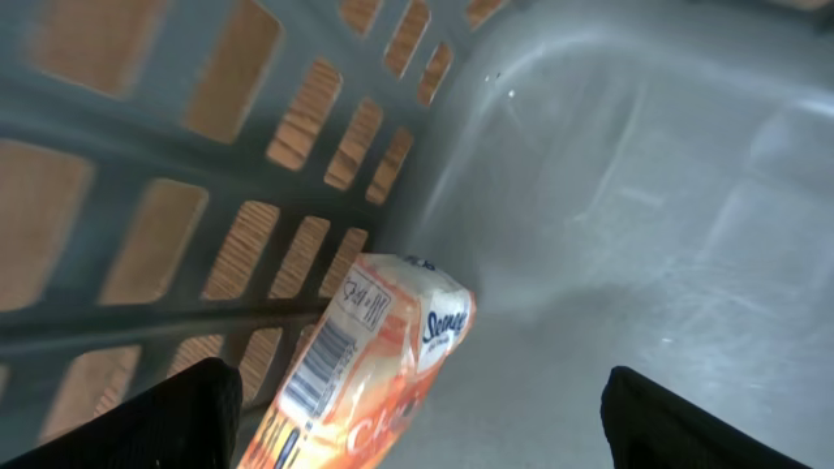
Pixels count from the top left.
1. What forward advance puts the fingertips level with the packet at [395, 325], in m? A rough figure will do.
The forward distance from the fingertips along the gripper's axis to the packet at [395, 325] is 0.02 m.
